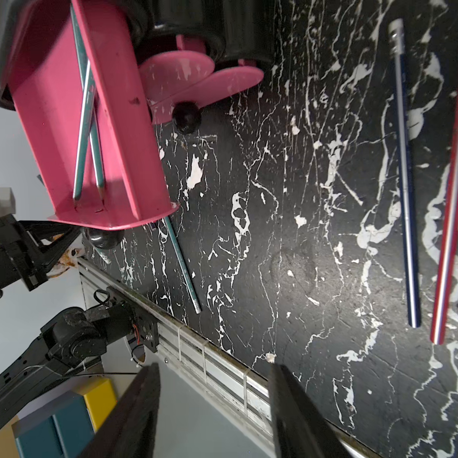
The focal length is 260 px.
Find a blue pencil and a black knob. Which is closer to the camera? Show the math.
Blue pencil: at (407, 191), depth: about 17.0 cm
Black knob: at (186, 115), depth: about 25.6 cm
Compare the depths: 17.0 < 25.6
Closer: blue pencil
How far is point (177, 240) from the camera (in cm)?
38.3
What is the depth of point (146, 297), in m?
0.50
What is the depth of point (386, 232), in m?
0.19
